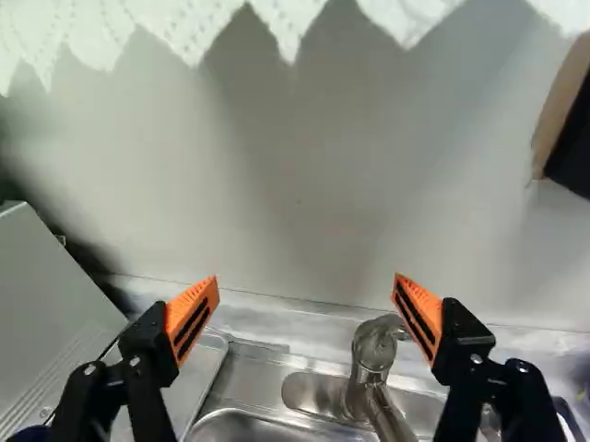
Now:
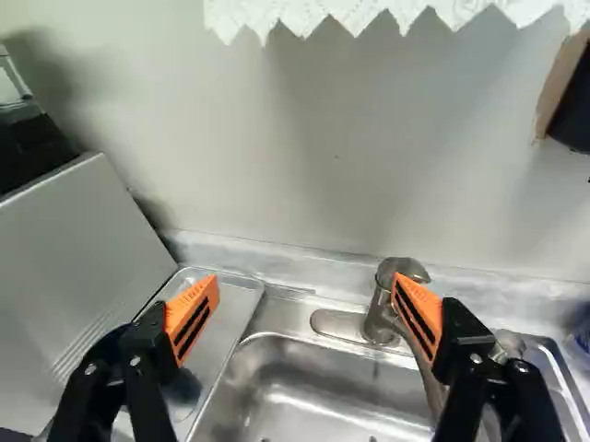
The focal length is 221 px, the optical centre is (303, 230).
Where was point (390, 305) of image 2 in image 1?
[372, 384]
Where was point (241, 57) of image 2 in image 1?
[177, 90]
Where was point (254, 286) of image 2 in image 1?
[218, 345]
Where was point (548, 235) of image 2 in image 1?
[551, 283]
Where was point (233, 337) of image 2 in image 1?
[186, 417]
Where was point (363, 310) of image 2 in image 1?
[346, 373]
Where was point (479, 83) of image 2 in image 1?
[459, 116]
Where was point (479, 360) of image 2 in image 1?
on the gripper
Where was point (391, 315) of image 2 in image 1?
[373, 397]
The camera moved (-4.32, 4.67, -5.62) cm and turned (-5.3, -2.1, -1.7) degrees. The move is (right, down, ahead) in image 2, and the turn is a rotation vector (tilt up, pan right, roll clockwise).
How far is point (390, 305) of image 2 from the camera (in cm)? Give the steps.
Match in image 1: (372, 384)
Lens distortion: small
Without the rotation = (372, 384) rotated by (5.3, 2.1, 1.7) degrees = (373, 359)
Shift in y = 359 − 305 = 54 px
Pixels from centre = 359 − 230 = 129 px
Depth = (focal length × move down − pixels from centre × move ahead) ÷ shift = (221 × 4.67 − 129 × (-5.62)) ÷ 54 = (1032.07 − (-724.98)) ÷ 54 = 1757.05 ÷ 54 = 32.5 cm
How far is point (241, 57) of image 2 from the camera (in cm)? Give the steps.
Match in image 1: (177, 90)
Lens distortion: small
Without the rotation = (177, 90) rotated by (5.3, 2.1, 1.7) degrees = (184, 59)
Shift in x = 184 − 241 = -57 px
Pixels from centre = 184 − 303 = -119 px
Depth = (focal length × move right − pixels from centre × move ahead) ÷ shift = (221 × (-4.32) − (-119) × (-5.62)) ÷ (-57) = (-954.72 − 668.78) ÷ (-57) = -1623.5 ÷ (-57) = 28.5 cm
